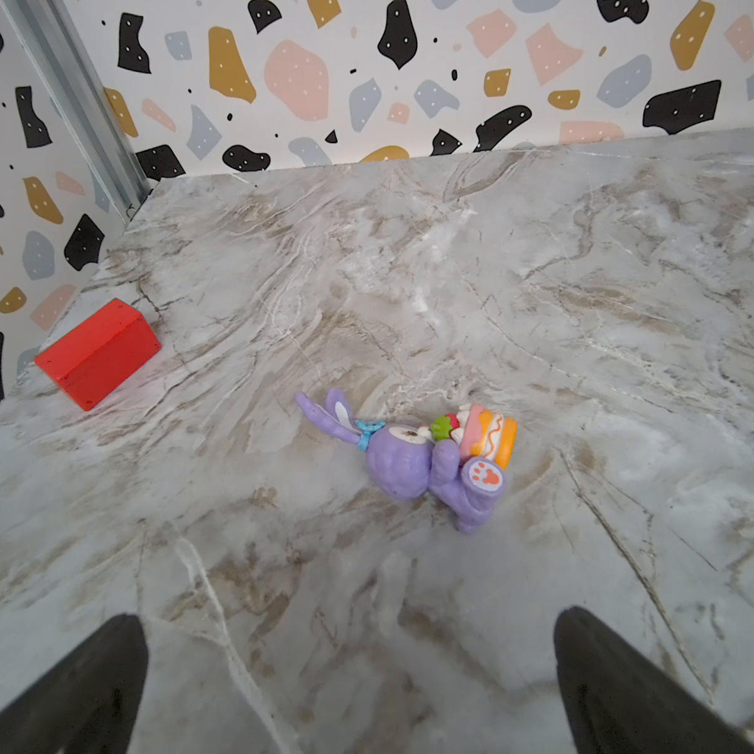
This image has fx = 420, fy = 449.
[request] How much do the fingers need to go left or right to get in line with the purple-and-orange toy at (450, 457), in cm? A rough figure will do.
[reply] right by 4cm
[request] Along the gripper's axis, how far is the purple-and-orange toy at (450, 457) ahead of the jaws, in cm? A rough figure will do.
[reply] 7cm
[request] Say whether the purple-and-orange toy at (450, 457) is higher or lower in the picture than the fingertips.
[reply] higher
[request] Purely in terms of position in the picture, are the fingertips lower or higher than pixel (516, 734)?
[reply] higher
